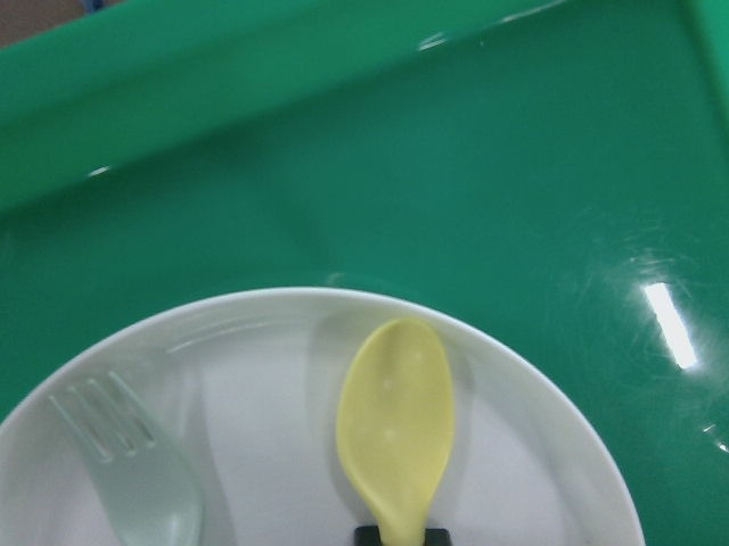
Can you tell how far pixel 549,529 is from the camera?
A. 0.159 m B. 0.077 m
A
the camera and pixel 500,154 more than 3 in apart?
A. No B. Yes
B
